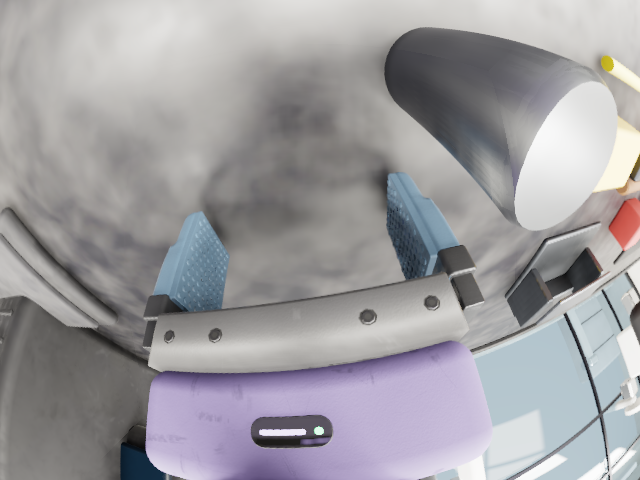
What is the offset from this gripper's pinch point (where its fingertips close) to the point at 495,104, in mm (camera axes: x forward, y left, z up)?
(-96, -45, 15)

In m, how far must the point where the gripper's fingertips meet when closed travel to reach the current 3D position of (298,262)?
0.049

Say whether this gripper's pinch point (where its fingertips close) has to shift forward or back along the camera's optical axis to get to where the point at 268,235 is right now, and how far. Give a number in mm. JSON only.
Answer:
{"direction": "forward", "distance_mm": 19}

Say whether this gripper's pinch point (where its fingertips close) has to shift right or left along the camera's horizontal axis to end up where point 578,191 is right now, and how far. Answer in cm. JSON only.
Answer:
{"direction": "right", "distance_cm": 7.6}

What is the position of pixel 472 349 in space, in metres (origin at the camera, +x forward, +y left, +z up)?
(0.487, -0.369, -0.265)

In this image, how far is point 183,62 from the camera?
0.237ft

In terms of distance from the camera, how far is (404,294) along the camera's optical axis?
6.4 centimetres

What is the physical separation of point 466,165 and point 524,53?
0.032 meters

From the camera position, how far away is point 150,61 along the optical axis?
6.8 centimetres

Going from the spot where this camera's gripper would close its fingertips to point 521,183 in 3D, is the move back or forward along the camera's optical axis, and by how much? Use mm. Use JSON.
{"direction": "back", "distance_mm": 95}

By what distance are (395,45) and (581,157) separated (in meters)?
0.078

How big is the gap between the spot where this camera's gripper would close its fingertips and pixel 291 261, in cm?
4.8

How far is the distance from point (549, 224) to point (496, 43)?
0.155ft

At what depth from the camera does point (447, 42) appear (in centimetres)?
4.9

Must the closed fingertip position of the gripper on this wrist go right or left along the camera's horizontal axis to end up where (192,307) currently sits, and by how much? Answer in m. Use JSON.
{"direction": "left", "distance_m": 0.043}

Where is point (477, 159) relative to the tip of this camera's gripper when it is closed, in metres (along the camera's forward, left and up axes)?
(-0.085, -0.046, 0.006)

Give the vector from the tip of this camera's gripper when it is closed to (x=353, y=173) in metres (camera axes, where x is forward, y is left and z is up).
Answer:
(-0.007, -0.028, 0.022)

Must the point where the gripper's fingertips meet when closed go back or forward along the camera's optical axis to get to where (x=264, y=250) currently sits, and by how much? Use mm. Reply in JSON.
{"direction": "forward", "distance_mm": 29}

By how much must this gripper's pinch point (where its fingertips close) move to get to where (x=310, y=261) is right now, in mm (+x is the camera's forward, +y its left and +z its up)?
(41, -5, -26)

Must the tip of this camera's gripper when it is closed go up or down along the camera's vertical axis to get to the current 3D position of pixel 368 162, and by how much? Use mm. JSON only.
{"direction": "up", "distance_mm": 27}
